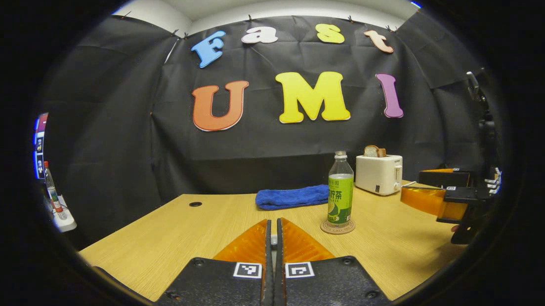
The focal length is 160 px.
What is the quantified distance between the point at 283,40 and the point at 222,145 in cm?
77.3

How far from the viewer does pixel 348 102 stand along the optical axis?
65.5cm

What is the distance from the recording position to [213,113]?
2.337ft

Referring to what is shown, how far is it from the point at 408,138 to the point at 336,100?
48.6 cm

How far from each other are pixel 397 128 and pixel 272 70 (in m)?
0.737

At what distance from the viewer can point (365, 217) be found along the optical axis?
0.333 meters

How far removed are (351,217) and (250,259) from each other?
1.224 ft

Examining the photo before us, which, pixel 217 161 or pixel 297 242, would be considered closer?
pixel 297 242

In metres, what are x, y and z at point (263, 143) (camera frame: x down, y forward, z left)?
(-0.047, 0.681, 0.041)

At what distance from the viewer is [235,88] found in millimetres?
712

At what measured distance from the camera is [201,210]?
1.590 feet

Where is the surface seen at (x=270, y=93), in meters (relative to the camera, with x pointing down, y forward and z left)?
(-0.321, 0.695, 0.012)

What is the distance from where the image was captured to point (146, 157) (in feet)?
2.103

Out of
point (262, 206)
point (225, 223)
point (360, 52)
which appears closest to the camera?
point (225, 223)

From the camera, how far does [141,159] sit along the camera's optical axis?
1.981 feet

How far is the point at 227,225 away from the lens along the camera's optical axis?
37.4 cm

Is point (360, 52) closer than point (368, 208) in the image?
No

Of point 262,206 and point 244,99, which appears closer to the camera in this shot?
point 262,206

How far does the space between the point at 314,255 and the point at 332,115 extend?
2.256ft

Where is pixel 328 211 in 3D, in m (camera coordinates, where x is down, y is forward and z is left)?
(0.149, 0.315, -0.126)

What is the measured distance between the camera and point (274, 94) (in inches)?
27.27

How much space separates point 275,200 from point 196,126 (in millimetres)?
549

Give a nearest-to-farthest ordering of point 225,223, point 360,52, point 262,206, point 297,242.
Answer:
point 297,242
point 225,223
point 262,206
point 360,52
